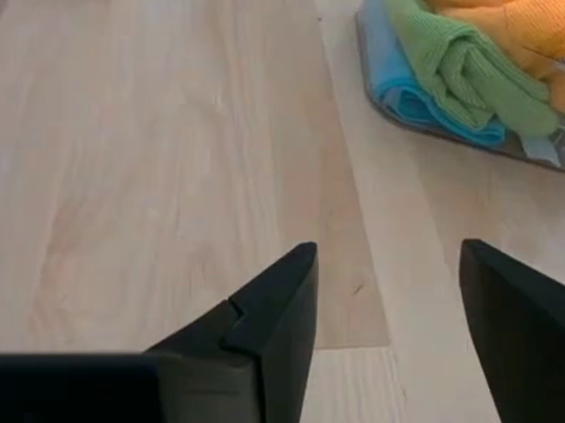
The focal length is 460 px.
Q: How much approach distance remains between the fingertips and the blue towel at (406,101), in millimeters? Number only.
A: 201
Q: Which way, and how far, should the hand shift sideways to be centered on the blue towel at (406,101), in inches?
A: right: 1.1
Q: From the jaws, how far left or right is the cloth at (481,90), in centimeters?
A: right: 7.4
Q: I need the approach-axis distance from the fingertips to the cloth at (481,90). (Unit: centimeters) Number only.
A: 19.0
